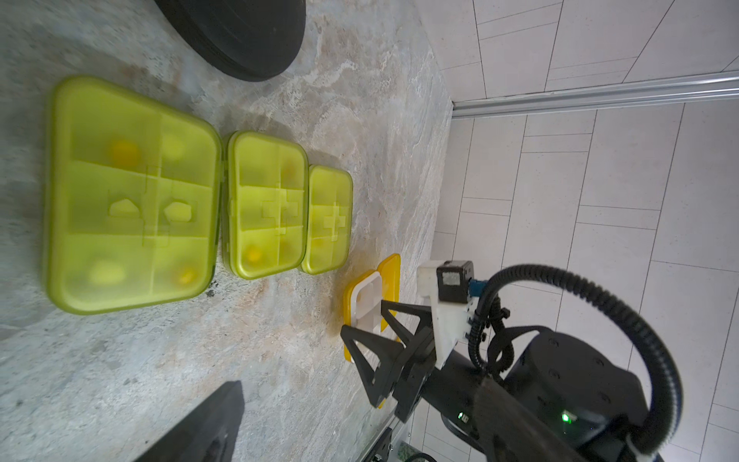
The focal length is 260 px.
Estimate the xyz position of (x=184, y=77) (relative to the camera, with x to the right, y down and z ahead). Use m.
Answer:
(-0.098, -0.087, 0.145)

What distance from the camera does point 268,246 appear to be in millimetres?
187

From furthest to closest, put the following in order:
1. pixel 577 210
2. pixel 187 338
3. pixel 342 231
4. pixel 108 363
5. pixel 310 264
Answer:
pixel 577 210 → pixel 342 231 → pixel 310 264 → pixel 187 338 → pixel 108 363

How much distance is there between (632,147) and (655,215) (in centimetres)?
13.6

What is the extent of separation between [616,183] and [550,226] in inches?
5.45

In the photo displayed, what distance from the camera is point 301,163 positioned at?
0.202m

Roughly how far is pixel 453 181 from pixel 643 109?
37.4 cm

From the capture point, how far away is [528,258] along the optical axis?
1.995 feet

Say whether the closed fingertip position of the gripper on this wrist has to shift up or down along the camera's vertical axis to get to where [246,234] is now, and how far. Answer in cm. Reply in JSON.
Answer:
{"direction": "up", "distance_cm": 5.6}

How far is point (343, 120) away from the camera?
27.4 cm

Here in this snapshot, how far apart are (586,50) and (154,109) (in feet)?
2.113

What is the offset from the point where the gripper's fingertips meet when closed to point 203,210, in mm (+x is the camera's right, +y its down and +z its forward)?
(-86, -67, 48)

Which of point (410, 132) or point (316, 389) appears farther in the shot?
point (410, 132)

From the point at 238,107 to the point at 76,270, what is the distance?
12.2 cm

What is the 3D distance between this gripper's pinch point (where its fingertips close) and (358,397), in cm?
36.1

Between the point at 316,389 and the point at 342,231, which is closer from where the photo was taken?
the point at 342,231

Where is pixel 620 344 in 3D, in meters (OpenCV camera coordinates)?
(0.537, 0.195, 0.528)

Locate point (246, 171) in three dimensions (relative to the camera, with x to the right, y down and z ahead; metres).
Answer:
(-0.072, -0.043, 0.165)

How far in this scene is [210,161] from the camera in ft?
0.468

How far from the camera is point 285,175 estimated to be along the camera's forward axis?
19.0cm

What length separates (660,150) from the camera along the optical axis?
20.01 inches

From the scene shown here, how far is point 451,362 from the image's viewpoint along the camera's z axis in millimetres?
257

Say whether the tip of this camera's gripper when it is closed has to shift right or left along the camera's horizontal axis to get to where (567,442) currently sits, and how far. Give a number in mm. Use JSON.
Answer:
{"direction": "right", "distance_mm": 145}

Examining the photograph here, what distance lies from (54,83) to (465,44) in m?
0.563

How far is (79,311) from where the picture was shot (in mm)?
110

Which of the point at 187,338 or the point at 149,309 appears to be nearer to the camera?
the point at 149,309

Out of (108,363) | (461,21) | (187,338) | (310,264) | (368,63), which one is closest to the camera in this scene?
(108,363)
